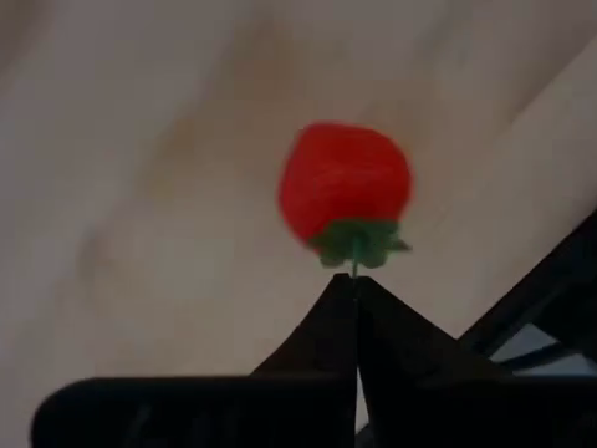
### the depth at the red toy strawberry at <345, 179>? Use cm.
11.5 cm

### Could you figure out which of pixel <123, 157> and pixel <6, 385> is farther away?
pixel <6, 385>

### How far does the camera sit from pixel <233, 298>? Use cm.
16.0 cm

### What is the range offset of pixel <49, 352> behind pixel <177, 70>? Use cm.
3.5 cm

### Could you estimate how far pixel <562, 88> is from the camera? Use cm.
14.0 cm

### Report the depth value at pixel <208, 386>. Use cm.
3.5 cm

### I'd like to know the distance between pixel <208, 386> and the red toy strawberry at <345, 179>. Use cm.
8.7 cm

